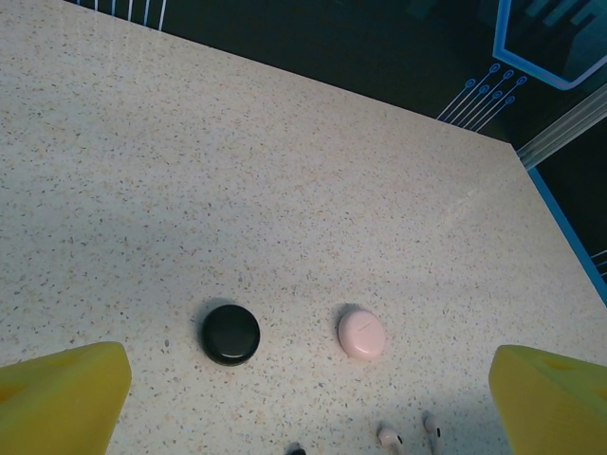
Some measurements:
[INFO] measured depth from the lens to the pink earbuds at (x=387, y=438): 0.314 meters
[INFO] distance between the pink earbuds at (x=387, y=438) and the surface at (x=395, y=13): 0.526 meters
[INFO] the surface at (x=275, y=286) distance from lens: 0.357 meters
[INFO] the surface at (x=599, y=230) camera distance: 0.701 meters
